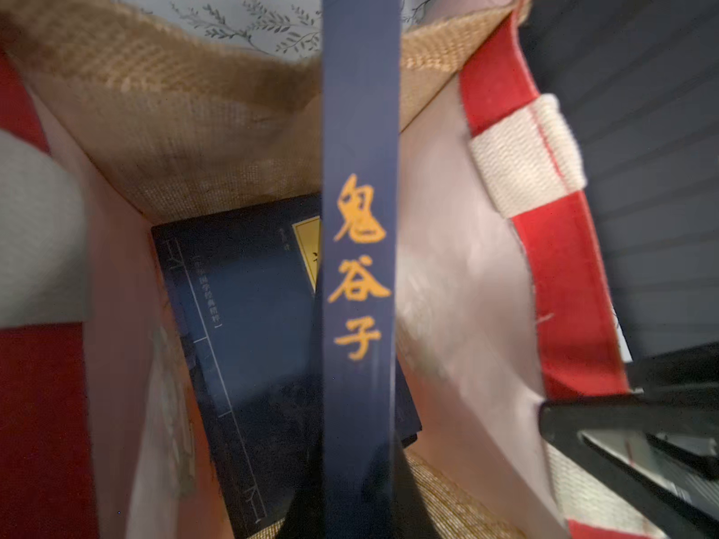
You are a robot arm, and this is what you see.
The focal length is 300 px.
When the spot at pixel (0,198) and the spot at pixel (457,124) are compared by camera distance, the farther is the spot at pixel (457,124).
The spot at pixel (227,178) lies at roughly 15.1 cm from the camera.
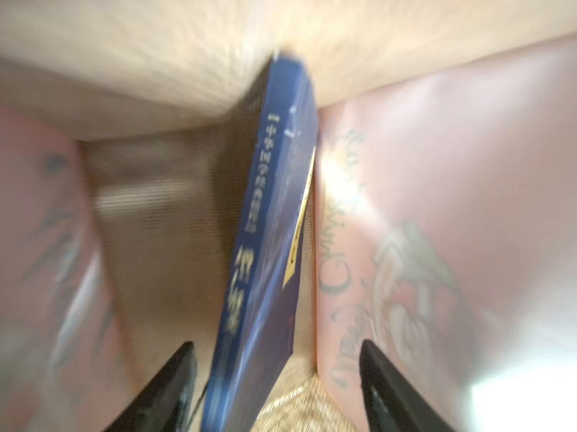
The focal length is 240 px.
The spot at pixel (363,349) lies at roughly 9.1 cm from the camera.
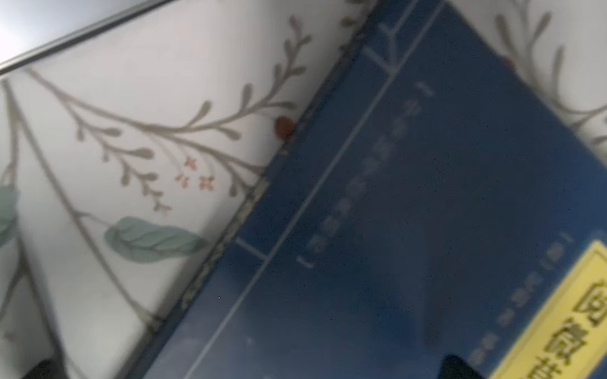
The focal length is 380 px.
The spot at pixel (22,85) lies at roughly 7.2 cm from the camera.
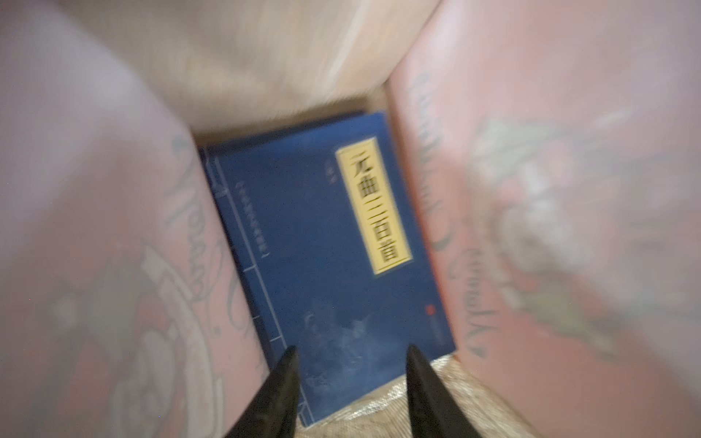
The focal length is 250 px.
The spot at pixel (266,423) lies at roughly 6.2 cm from the camera.
